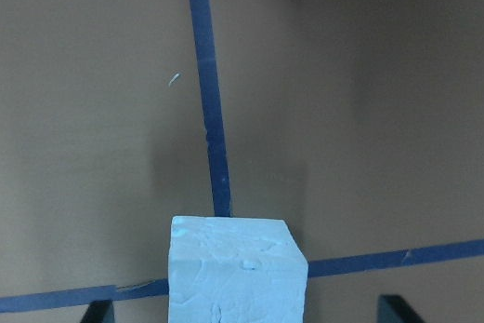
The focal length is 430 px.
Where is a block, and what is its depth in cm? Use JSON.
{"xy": [237, 271], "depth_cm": 20.3}
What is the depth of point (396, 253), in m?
0.27
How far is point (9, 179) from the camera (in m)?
0.25
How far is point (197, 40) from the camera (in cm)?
23.9
